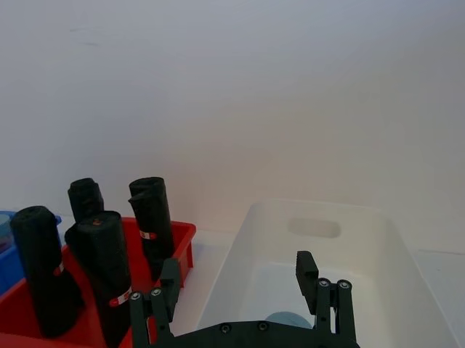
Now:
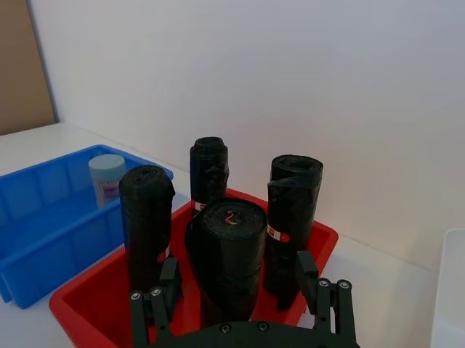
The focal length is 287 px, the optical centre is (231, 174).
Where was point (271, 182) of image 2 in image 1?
[130, 198]
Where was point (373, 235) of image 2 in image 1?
[230, 224]
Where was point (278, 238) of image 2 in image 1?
[148, 237]
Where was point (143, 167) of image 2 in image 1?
[27, 209]
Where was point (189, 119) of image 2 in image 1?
[69, 170]
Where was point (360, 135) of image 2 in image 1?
[199, 156]
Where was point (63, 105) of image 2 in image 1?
out of view
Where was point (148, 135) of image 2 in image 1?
[31, 193]
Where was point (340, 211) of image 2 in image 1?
[204, 213]
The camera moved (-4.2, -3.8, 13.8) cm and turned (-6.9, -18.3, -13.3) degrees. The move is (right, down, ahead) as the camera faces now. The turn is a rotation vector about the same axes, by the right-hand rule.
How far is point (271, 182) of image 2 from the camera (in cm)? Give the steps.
Same point in image 1: (130, 198)
Lens distortion: small
With the camera's turn undone = (130, 198) rotated by (6.9, 18.3, 13.3) degrees = (226, 151)
Disparity in x = 226 - 271 = -45 px
Pixels from centre = 226 - 231 = -5 px
Depth = (focal length * move right - pixels from centre * move ahead) / disparity = (287 * (-4.2) - (-5) * 13.8) / (-45) = (-1205.4 - (-69)) / (-45) = -1136.4 / (-45) = 25.3 cm
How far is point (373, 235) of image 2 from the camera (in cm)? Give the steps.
Same point in image 1: (230, 224)
Lens distortion: small
With the camera's turn undone = (230, 224) rotated by (6.9, 18.3, 13.3) degrees = (315, 200)
Disparity in x = 315 - 373 = -58 px
Pixels from centre = 315 - 231 = 84 px
Depth = (focal length * move right - pixels from centre * move ahead) / disparity = (287 * (-4.2) - 84 * 13.8) / (-58) = (-1205.4 - 1159.2) / (-58) = -2364.6 / (-58) = 40.8 cm
